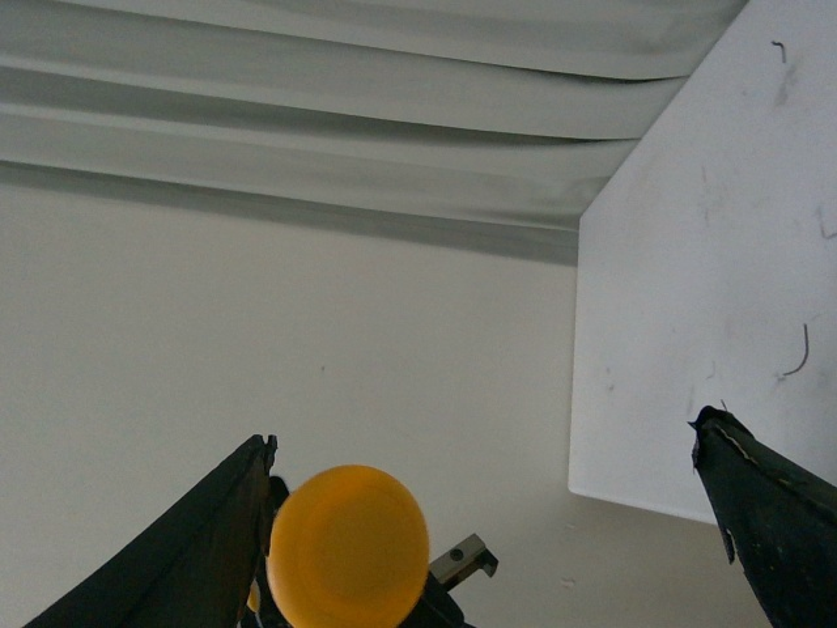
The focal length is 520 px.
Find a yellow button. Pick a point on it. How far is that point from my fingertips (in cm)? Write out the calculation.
Where the fingertips would meet: pixel (461, 437), depth ≈ 10.0 cm
Yellow button: pixel (349, 543), depth ≈ 11.1 cm
Ahead = object depth − fingertip depth = 11.1 − 10.0 = 1.1 cm
Right of the fingertips ≈ -2.3 cm
Down from the fingertips ≈ 2.5 cm
Straight-line distance = √(ahead² + right² + down²) = √(1.1² + (-2.3)² + 2.5²) = 3.6 cm
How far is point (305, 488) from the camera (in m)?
0.116
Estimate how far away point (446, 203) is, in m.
0.882
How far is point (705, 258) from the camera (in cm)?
52.3
